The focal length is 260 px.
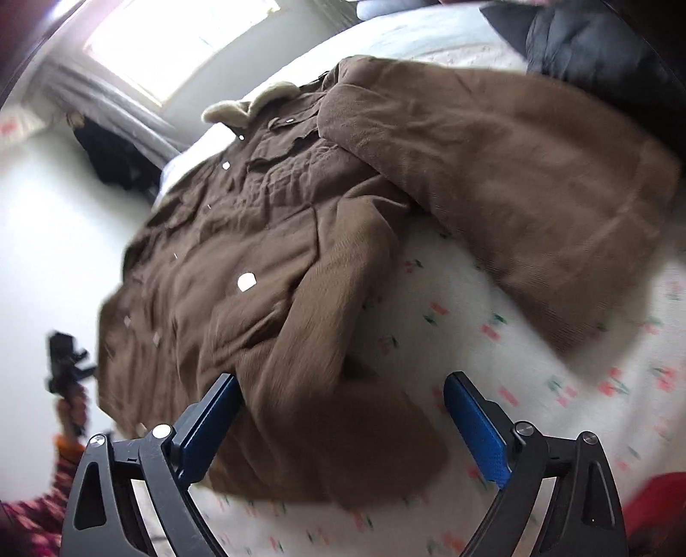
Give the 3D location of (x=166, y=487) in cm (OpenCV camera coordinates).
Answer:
(-4.2, 4.6, 4.0)

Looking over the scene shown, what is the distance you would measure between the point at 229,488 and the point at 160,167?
2.327 m

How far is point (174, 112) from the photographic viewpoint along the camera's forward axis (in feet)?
5.082

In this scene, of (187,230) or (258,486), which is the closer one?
(258,486)

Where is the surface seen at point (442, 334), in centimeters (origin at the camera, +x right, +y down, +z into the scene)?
(4.8, 1.8, 11.9)

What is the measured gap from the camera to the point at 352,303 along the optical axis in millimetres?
105

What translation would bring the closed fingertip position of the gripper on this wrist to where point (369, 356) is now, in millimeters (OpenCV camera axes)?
(13, -6, 5)

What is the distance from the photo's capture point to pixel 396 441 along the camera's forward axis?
100 mm

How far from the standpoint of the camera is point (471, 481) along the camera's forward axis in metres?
0.089

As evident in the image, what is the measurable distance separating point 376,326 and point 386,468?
73mm

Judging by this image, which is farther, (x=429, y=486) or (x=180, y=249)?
(x=180, y=249)

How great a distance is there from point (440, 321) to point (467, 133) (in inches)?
5.63

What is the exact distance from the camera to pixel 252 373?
103mm

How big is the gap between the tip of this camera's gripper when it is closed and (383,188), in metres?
0.109

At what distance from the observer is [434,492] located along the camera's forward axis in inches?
3.71

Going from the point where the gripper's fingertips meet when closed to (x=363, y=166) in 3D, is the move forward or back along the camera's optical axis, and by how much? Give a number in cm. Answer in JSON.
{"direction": "forward", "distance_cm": 3.9}

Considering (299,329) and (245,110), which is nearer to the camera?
(299,329)

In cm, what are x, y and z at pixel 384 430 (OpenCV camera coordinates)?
(1.8, 5.6, 10.0)

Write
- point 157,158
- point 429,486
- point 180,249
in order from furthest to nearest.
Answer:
point 157,158
point 180,249
point 429,486

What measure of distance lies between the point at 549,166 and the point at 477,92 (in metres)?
0.128

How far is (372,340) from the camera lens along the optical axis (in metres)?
0.137

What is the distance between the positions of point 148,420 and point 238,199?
0.271 metres

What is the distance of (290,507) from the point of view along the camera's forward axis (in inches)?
4.75

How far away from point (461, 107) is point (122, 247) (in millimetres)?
1947

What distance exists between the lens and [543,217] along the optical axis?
0.366ft

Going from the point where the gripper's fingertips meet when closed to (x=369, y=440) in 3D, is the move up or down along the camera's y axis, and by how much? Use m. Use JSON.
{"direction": "down", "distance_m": 0.024}

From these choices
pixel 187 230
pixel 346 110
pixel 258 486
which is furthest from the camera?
pixel 187 230
